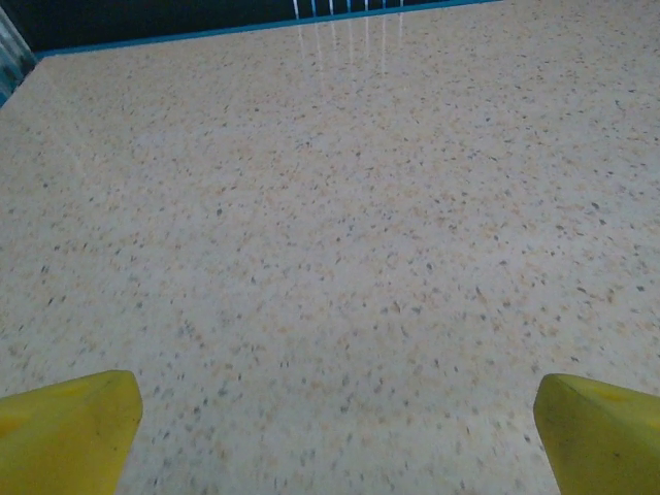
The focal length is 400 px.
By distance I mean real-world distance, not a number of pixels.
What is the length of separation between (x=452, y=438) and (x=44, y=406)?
0.442 feet

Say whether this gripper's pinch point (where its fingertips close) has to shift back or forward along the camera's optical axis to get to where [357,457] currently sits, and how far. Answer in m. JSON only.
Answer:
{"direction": "forward", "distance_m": 0.059}

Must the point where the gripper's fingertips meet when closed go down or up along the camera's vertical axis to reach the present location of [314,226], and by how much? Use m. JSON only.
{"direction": "up", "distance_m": 0.046}

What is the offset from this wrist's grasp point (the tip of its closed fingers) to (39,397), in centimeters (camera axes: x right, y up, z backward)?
(-5.8, 0.5, 1.6)

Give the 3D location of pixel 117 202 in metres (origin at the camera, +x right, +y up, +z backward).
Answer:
(-0.138, 0.029, -0.258)

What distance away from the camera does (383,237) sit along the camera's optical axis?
216mm

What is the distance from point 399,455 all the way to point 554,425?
7.9 cm

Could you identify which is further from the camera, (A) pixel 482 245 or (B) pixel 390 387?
(A) pixel 482 245

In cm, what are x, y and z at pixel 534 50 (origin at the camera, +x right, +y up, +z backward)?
(16.4, 15.8, -31.9)

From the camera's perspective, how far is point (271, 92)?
1.051 ft

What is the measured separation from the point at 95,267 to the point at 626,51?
0.401 meters

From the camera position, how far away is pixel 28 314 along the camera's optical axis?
211 millimetres

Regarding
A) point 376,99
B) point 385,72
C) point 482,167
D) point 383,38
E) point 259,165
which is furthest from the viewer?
point 383,38

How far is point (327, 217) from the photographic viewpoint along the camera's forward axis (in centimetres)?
23.0

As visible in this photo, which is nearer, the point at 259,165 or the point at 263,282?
the point at 263,282

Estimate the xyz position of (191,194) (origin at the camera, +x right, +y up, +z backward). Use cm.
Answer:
(-8.8, 3.3, -25.5)

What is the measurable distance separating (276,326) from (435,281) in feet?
0.262

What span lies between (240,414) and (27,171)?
0.832ft

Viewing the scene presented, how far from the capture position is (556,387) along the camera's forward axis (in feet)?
0.280

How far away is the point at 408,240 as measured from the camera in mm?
214

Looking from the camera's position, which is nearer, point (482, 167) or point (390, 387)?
point (390, 387)

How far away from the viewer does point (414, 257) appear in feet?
0.678

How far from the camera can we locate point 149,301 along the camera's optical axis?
20.7cm

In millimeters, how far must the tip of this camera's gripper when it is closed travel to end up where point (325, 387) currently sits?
81

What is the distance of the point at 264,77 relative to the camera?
335 mm

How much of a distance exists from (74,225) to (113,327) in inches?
3.53

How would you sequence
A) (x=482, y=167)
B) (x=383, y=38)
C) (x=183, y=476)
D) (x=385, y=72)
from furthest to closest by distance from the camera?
1. (x=383, y=38)
2. (x=385, y=72)
3. (x=482, y=167)
4. (x=183, y=476)
